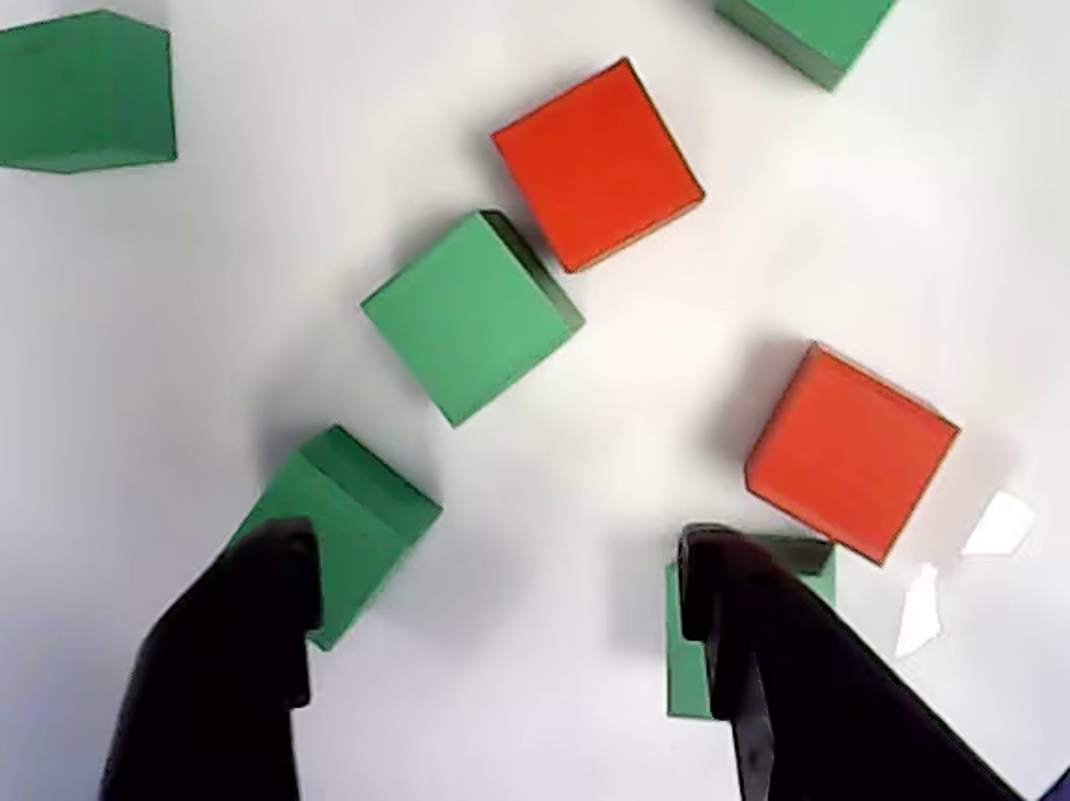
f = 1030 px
| required jaw opening for the red-orange cube located at x=595, y=162 | 22 millimeters. |
